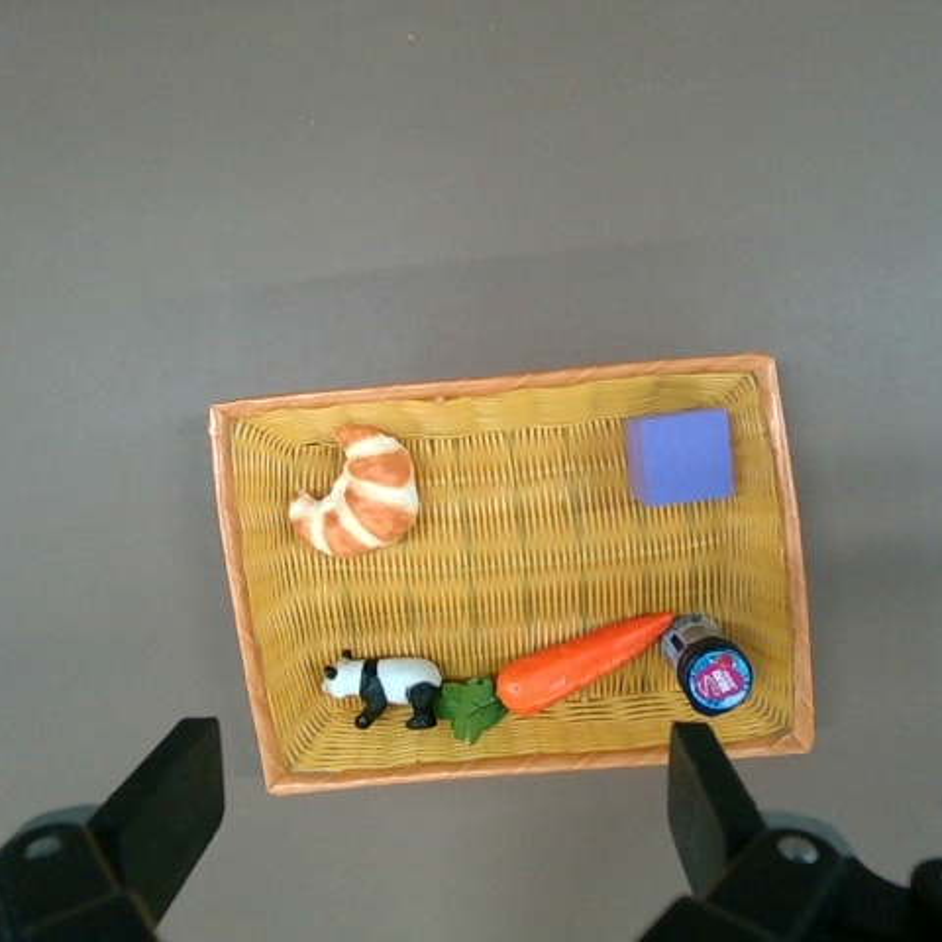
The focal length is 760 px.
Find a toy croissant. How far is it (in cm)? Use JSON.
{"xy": [360, 493], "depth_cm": 54.3}
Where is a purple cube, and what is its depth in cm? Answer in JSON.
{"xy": [681, 458], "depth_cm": 52.0}
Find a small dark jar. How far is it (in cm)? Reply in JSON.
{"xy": [713, 670], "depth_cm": 50.6}
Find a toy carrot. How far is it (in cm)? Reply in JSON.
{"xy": [583, 662], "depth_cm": 56.6}
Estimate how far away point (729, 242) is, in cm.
57.7
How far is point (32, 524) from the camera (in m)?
0.602
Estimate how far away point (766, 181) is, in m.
0.574
